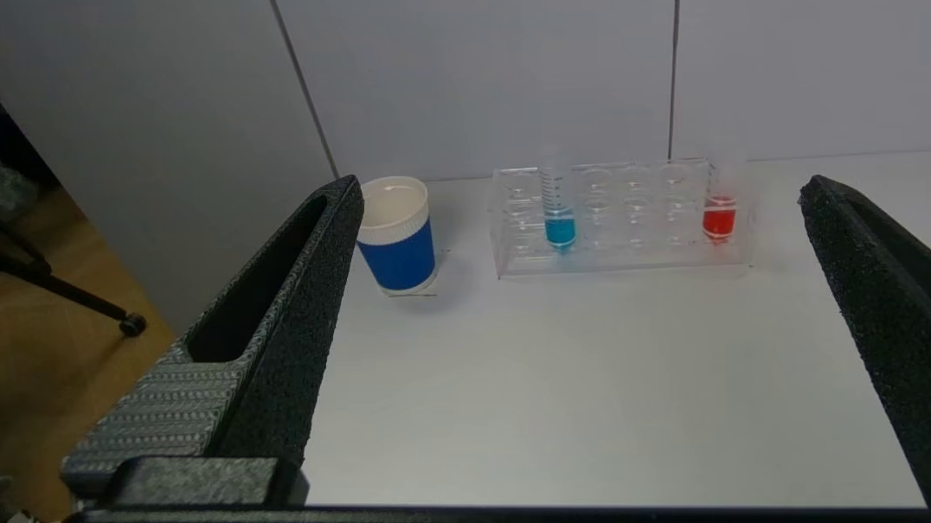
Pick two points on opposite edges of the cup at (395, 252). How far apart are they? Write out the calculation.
Physical size: about 11.2 cm
Edges: (388, 177), (400, 294)
Apparent size = sqrt((400 - 388)^2 + (294 - 177)^2) = 118 px
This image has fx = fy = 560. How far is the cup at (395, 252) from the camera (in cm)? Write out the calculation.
Depth = focal length * physical size / apparent size = 560 * 11.2 / 118 = 53.2 cm
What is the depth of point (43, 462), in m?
1.374
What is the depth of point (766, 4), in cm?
55.0
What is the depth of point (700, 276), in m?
0.510
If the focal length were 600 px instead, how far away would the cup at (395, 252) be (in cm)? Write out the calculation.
Depth = focal length * physical size / apparent size = 600 * 11.2 / 118 = 56.9 cm
